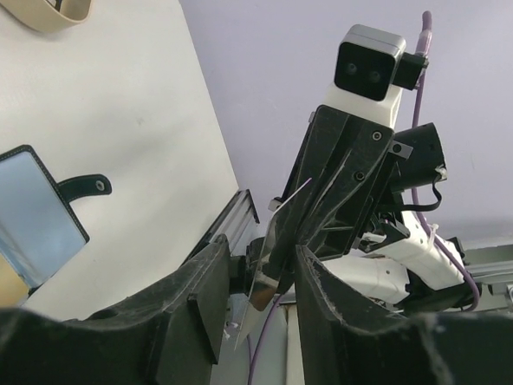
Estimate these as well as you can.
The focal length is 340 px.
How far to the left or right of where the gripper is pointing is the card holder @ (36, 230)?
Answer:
left by 187 mm
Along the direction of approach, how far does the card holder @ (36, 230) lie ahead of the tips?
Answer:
76 mm
